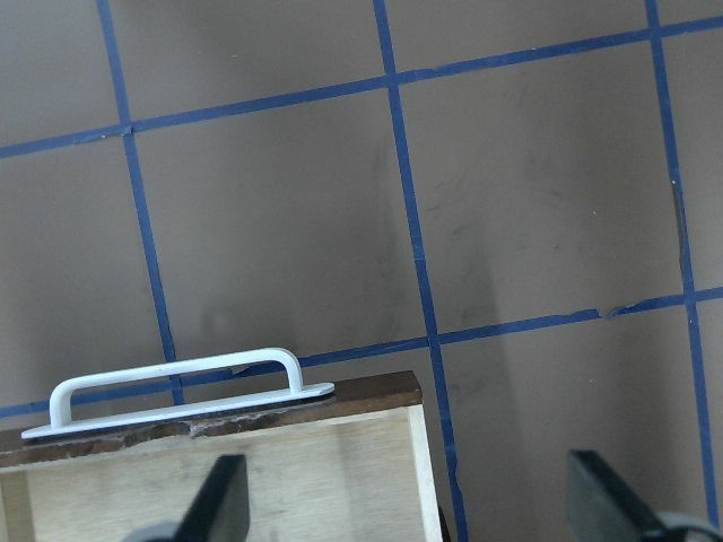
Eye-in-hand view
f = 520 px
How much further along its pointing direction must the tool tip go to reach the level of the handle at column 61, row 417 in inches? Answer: 7.2
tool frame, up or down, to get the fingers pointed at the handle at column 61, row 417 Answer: down
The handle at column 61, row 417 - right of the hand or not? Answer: No
